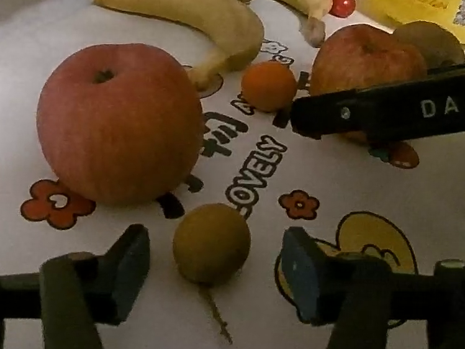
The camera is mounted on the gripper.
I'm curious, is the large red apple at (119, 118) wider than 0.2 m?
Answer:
No.
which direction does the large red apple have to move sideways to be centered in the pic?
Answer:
Right.
